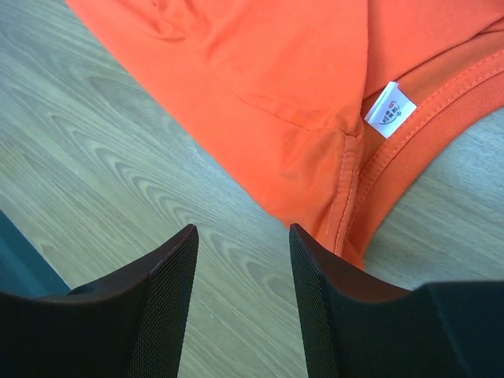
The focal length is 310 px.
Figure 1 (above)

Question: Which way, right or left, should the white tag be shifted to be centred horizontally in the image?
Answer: left

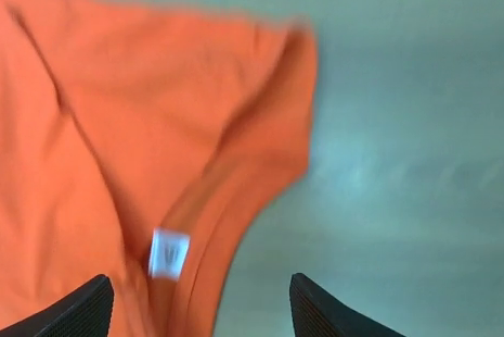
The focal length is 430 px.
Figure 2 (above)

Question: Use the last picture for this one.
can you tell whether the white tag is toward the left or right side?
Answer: left

